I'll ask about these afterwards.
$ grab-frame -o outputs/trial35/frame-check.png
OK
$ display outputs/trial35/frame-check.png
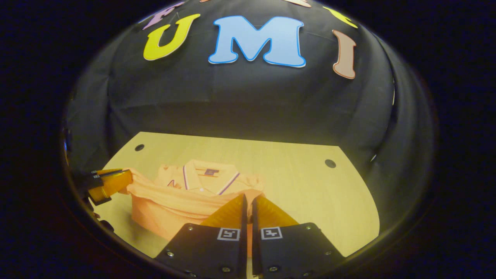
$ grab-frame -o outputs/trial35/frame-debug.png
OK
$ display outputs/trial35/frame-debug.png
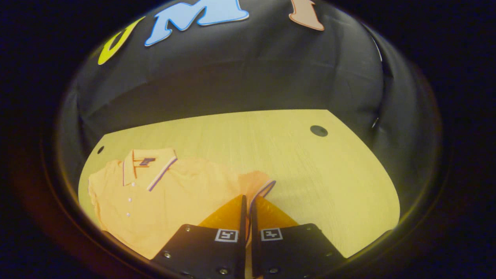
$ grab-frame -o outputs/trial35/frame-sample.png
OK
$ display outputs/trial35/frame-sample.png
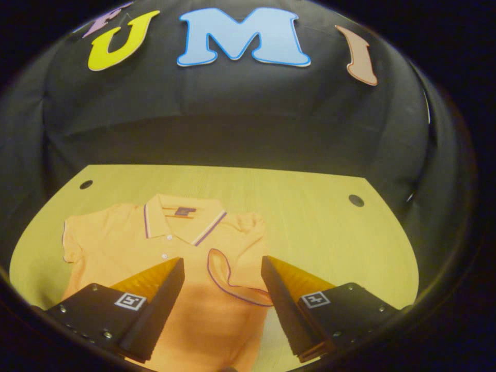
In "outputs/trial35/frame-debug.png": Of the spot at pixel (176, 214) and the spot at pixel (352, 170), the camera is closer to the spot at pixel (176, 214).
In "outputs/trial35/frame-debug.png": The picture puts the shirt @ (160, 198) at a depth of 0.158 m.
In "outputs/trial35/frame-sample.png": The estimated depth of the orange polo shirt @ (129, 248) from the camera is 0.221 m.
